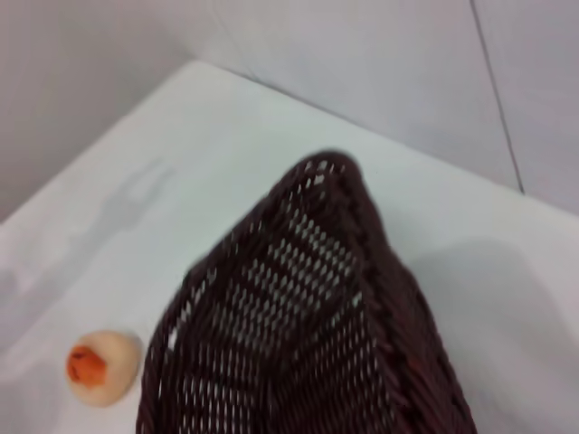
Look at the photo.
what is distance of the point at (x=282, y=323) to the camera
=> The depth is 16 inches.
